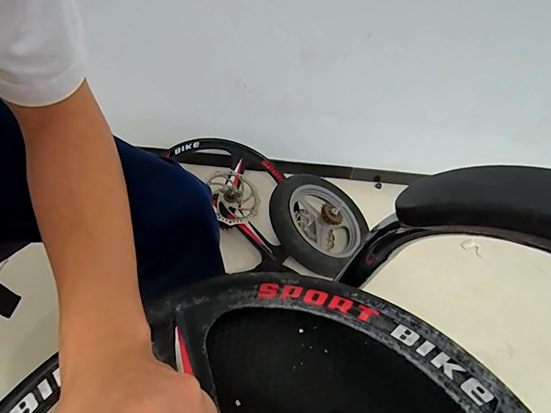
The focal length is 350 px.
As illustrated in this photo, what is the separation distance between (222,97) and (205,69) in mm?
85

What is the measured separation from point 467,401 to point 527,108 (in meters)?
1.062

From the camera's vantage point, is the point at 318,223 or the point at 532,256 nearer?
the point at 318,223

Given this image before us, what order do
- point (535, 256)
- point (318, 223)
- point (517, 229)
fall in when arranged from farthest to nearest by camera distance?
1. point (535, 256)
2. point (318, 223)
3. point (517, 229)

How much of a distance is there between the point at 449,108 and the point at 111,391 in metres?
0.920

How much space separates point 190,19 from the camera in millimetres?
904

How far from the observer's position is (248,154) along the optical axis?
3.310ft

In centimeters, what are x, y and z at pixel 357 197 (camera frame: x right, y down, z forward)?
(27.0, -2.9, 115.5)

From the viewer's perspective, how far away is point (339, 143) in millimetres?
1030

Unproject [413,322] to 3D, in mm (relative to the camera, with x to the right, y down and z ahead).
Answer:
(109, 92, 276)

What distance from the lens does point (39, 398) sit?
0.275 metres

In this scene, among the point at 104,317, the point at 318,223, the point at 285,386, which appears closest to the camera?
the point at 104,317

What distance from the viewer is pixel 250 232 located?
90.6 centimetres

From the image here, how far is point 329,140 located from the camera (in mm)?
1024

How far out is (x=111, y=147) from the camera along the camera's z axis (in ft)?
1.047

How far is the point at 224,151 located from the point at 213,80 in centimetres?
19.5

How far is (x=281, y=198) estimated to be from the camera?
850 millimetres

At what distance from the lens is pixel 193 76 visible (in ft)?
3.168

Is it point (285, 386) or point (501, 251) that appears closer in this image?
point (285, 386)

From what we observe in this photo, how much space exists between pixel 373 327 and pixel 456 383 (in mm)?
68

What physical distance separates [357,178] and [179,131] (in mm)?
583

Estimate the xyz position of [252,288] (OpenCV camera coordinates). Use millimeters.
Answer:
(-22, 77, 328)

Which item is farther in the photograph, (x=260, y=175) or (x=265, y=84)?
(x=260, y=175)
